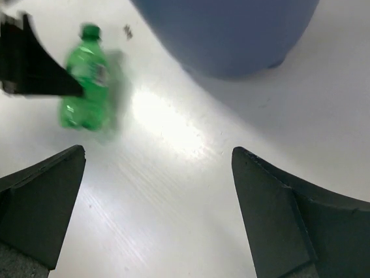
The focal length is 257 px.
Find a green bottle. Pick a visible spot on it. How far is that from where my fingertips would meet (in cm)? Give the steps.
Where the fingertips would meet: pixel (156, 151), depth ≈ 14.9 cm
Green bottle: pixel (86, 91), depth ≈ 35.2 cm
Forward = object depth - fingertip depth = 35.2 - 14.9 = 20.3 cm
Right of the fingertips ≈ -10.5 cm
Down from the fingertips ≈ -5.6 cm
Straight-line distance = √(forward² + right² + down²) = √(20.3² + (-10.5)² + (-5.6)²) = 23.5 cm
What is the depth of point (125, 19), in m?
0.445
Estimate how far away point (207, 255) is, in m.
0.306
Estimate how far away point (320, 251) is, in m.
0.062
